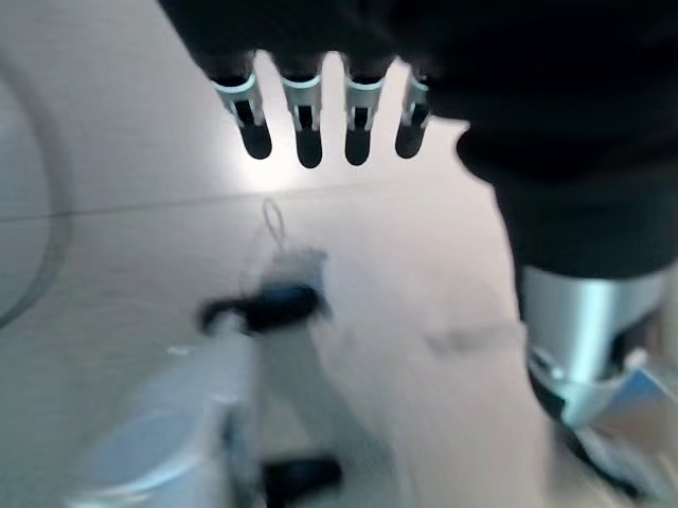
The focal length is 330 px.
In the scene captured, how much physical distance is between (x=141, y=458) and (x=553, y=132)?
0.281 meters

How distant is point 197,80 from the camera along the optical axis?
51.8 cm

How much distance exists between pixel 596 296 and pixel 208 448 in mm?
247

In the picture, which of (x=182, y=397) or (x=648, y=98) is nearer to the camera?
(x=648, y=98)

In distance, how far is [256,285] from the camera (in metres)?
0.556

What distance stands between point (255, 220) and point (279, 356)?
23.4 cm

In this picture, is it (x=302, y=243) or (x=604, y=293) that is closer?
(x=604, y=293)

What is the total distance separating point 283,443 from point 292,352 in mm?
159

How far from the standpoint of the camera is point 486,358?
2.156 ft

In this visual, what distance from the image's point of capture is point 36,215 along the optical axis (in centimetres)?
49.3

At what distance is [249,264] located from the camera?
552 millimetres

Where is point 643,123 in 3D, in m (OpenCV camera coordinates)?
(0.072, -0.036, 0.078)

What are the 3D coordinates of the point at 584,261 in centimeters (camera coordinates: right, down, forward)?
(9.7, -0.4, 13.3)

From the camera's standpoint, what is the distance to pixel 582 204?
4.13 inches

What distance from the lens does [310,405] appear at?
579mm

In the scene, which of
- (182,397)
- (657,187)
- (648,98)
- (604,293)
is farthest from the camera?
(182,397)

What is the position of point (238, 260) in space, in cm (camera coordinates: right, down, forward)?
(-17.5, -1.9, 54.9)

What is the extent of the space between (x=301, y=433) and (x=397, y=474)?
20.6 cm

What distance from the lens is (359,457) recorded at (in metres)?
0.601

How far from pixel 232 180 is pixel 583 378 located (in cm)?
52.1

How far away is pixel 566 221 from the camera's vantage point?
0.120m

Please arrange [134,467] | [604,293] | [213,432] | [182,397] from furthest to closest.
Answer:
1. [182,397]
2. [213,432]
3. [134,467]
4. [604,293]

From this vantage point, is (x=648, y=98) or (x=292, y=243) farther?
(x=292, y=243)
